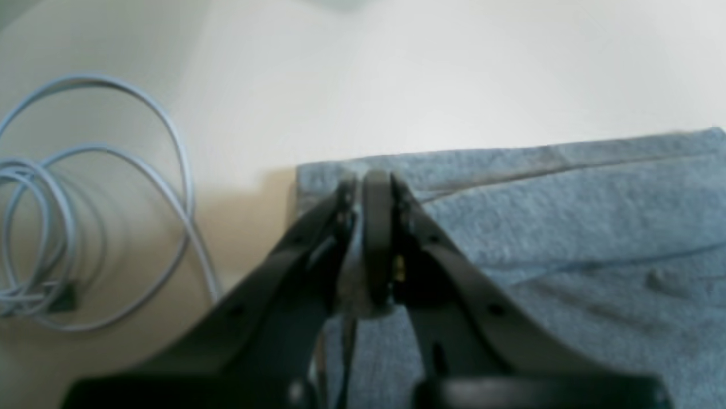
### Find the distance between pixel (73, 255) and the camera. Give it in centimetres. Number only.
19.2

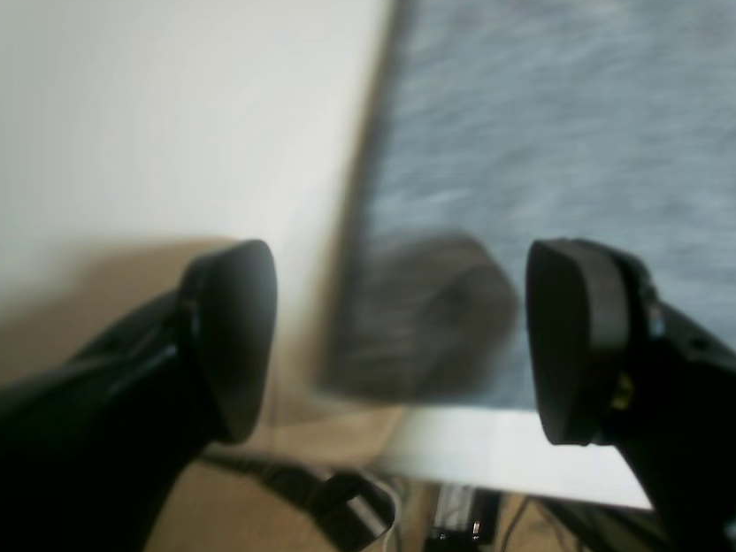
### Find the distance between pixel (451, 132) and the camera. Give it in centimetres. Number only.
12.2

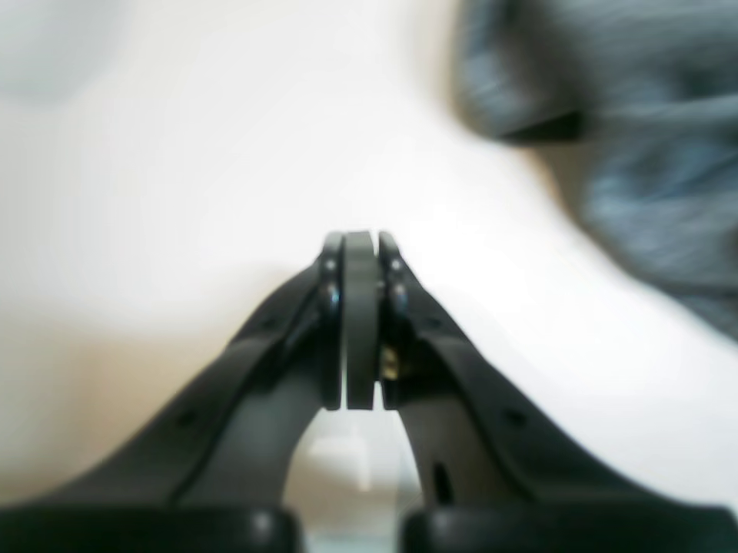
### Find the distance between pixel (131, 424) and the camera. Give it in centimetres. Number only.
16.4

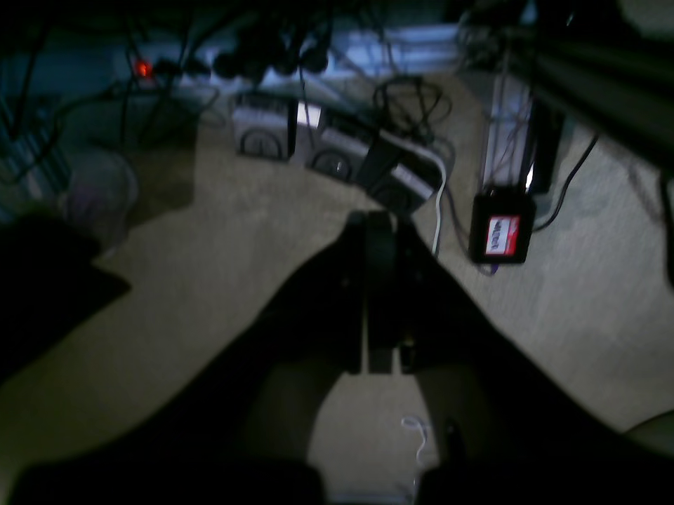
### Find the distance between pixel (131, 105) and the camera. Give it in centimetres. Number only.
73.8

